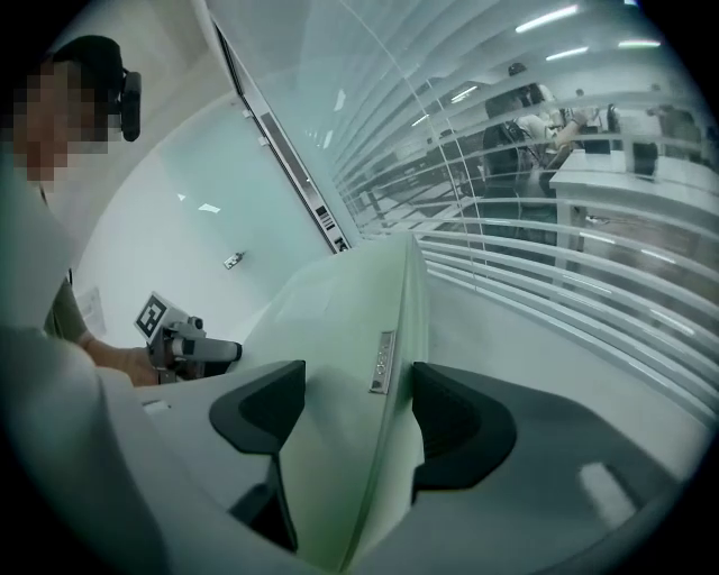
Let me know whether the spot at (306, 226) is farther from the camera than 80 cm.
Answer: Yes.
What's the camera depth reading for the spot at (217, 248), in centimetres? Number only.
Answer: 123.3
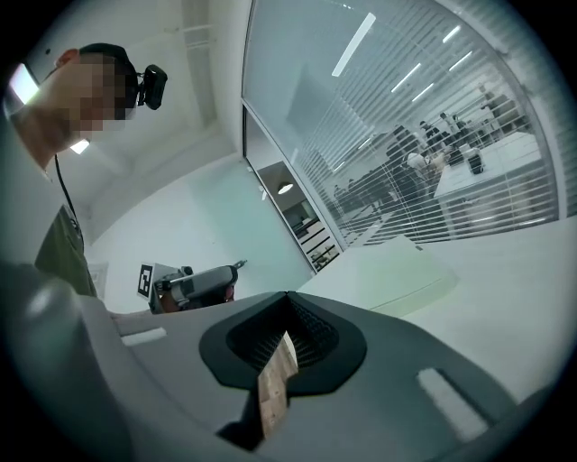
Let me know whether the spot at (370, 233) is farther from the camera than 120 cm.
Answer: No.
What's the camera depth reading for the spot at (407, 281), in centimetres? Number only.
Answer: 27.7
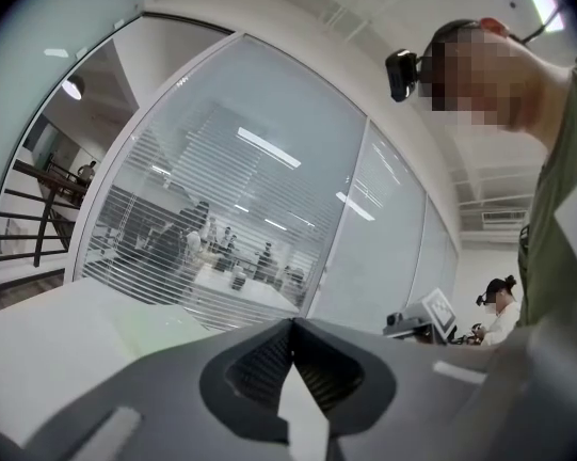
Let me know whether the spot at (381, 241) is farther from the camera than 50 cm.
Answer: Yes.
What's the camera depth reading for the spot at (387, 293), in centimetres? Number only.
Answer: 106.8
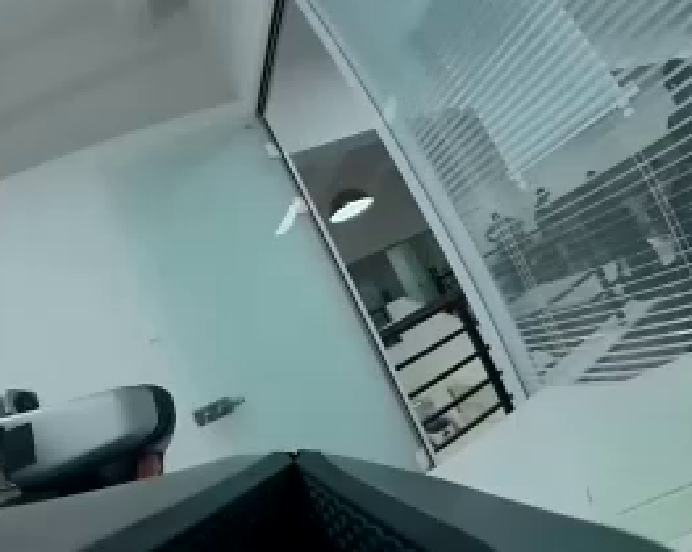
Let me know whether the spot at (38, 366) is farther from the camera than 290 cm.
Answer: No.
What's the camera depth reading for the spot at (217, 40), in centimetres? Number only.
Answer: 202.5
